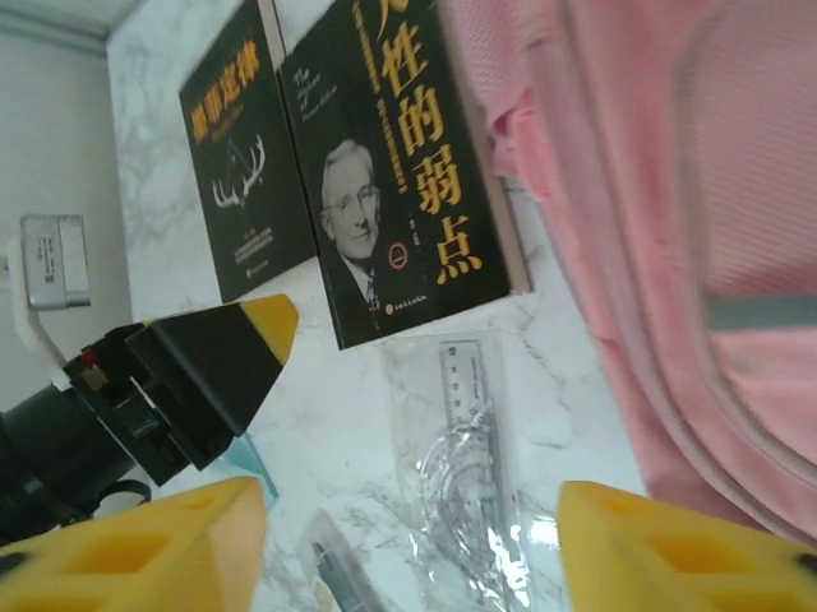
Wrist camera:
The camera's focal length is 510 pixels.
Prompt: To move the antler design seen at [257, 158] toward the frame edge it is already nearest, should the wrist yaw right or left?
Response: right

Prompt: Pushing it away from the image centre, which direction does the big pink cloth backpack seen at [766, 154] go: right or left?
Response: right

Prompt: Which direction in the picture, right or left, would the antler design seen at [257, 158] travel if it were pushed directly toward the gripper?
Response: right

